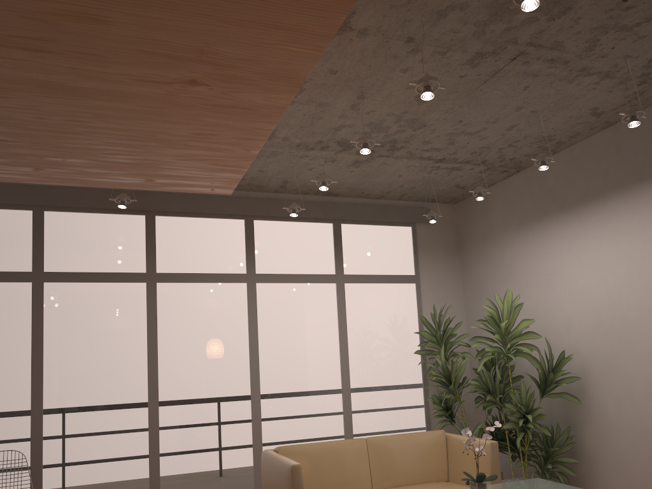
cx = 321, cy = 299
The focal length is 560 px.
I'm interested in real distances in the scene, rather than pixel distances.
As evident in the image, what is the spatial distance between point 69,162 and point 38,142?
0.27 meters

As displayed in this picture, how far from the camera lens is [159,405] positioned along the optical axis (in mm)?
5496

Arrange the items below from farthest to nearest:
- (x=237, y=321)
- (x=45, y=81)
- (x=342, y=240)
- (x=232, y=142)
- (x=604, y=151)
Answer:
(x=342, y=240) > (x=237, y=321) > (x=604, y=151) > (x=232, y=142) > (x=45, y=81)

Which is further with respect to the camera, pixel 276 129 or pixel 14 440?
pixel 14 440

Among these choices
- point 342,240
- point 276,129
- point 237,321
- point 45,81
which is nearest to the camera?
point 45,81

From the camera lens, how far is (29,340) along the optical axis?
17.0 feet

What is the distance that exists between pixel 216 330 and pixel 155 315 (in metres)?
0.62

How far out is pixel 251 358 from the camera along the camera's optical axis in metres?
5.87

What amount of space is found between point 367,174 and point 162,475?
3.61 m

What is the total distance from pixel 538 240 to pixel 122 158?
422cm

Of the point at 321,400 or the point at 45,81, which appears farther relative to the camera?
the point at 321,400

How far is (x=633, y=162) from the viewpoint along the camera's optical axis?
463cm

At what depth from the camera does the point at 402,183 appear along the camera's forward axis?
6081 mm

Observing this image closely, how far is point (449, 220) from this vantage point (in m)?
6.96

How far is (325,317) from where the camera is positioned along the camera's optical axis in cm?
622

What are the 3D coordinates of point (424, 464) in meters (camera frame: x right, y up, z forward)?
(0.91, -1.47, 4.99)

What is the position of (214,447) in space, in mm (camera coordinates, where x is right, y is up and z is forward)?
(-1072, -1490, 5626)

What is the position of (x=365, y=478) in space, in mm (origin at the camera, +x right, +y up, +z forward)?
(368, -1531, 4795)

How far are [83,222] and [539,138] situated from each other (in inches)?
171

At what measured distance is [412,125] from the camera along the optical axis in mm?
4598

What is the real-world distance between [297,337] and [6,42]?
444 centimetres

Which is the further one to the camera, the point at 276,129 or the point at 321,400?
the point at 321,400

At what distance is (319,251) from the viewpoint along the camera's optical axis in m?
6.29
